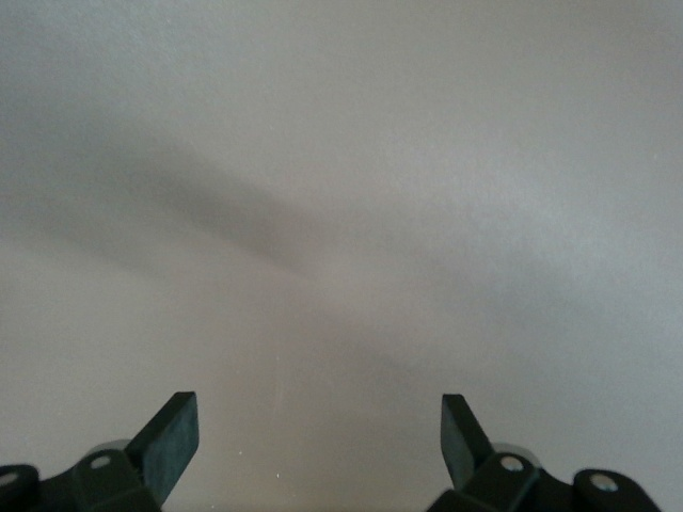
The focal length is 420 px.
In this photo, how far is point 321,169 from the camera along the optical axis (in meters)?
0.252

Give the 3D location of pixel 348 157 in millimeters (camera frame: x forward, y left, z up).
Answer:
(250, -2, 63)

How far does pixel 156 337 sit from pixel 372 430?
171 mm

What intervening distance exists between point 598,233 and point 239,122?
0.801 feet

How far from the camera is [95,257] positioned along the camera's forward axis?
25.7 centimetres

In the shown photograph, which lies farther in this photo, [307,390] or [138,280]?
[307,390]

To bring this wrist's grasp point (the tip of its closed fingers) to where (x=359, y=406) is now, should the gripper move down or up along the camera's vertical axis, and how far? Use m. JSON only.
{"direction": "down", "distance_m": 0.046}

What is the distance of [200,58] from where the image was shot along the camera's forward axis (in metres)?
0.228

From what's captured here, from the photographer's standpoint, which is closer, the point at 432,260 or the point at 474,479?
the point at 474,479

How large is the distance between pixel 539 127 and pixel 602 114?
1.60 inches

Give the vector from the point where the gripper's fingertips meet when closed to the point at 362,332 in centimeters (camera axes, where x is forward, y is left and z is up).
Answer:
(12.3, -2.2, 1.3)

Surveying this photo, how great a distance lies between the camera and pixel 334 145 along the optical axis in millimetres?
248

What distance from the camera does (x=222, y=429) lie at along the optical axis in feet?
0.992

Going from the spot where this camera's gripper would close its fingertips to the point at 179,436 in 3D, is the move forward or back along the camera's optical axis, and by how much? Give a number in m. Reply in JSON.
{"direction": "back", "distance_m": 0.030}

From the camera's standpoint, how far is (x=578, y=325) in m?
0.300

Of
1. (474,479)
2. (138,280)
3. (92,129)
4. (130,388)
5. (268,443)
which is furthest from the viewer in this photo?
(268,443)

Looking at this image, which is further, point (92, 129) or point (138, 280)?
point (138, 280)

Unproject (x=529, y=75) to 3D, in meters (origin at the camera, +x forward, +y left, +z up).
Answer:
(0.244, -0.110, 0.110)

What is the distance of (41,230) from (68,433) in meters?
0.149

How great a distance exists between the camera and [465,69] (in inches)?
9.47

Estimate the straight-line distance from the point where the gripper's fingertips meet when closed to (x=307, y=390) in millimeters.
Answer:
139

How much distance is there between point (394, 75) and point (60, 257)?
232 mm

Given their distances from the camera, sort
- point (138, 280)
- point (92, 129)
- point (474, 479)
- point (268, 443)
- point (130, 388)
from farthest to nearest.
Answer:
point (268, 443)
point (130, 388)
point (138, 280)
point (92, 129)
point (474, 479)

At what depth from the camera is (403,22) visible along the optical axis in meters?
0.230

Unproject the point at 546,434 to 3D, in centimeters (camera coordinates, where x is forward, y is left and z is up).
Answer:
(32.8, -16.2, -13.9)

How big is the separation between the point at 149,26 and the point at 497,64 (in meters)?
0.196

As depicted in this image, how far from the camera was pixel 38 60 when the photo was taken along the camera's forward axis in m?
0.223
